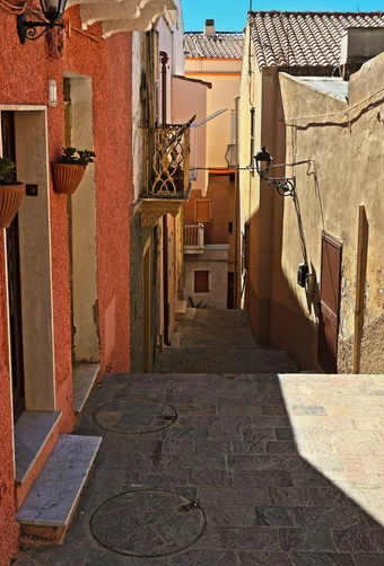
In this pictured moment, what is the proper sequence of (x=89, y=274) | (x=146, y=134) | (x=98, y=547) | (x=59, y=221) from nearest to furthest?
(x=98, y=547) → (x=59, y=221) → (x=89, y=274) → (x=146, y=134)

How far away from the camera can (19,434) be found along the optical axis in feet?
16.5

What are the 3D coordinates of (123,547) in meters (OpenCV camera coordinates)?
(-0.44, 1.71, 4.52)

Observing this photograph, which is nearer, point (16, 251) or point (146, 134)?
point (16, 251)

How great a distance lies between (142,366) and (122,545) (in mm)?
6854

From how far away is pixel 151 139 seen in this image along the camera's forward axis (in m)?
11.0

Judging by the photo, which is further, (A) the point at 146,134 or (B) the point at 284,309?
(B) the point at 284,309

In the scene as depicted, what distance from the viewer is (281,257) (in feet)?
49.6

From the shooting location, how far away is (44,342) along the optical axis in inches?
208

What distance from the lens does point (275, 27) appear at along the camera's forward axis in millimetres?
18538

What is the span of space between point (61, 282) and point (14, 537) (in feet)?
6.79

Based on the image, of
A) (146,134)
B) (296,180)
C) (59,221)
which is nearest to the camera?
(59,221)

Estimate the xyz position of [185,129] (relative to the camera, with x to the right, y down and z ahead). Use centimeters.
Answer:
(-9, -221, 1004)

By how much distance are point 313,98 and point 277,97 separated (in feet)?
11.6

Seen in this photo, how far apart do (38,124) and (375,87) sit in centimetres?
491

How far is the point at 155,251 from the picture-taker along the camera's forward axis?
13127mm

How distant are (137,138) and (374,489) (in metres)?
6.46

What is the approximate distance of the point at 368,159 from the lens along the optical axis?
29.0 ft

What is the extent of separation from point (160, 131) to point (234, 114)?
66.8ft

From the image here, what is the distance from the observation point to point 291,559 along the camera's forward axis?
442 centimetres

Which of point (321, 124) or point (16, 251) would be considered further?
point (321, 124)

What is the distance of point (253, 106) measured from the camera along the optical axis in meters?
17.8

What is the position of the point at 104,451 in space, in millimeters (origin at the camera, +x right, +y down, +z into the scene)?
(-733, 1414, 5863)
